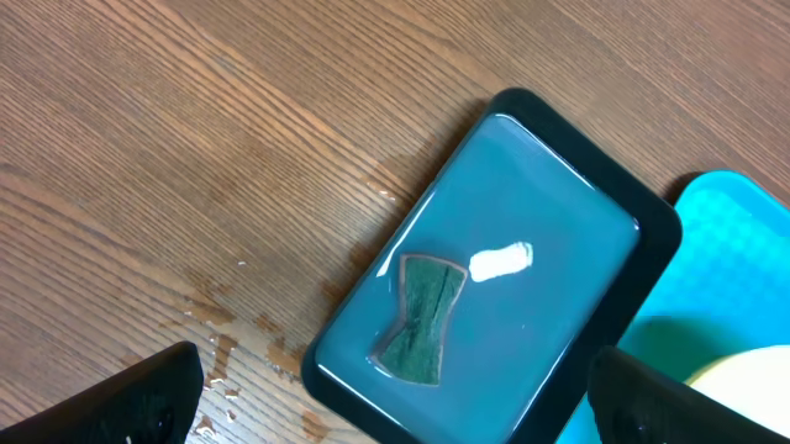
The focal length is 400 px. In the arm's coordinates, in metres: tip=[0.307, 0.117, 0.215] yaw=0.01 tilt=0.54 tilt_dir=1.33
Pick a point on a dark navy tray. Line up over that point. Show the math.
Dark navy tray: at (519, 234)
Where the gripper would land: (352, 286)
Error right in the picture ≈ 0.135 m
Error up in the picture ≈ 0.042 m
Picture right, in the arm's axes = (cos(yaw), sin(yaw)) = (cos(0.01), sin(0.01)) = (1.000, 0.010)
Picture up, in the arm's axes = (-sin(yaw), cos(yaw)) = (-0.010, 1.000)
Move = error right * picture right + error up * picture up = 0.135 * (1.000, 0.010) + 0.042 * (-0.010, 1.000) = (0.135, 0.043) m
Target = tip + move = (0.307, 0.117) + (0.135, 0.043) = (0.442, 0.160) m
Length of the move = sqrt(0.135^2 + 0.043^2) = 0.142 m
Already lined up (within 0.02 m)? 0.142 >= 0.02, so no
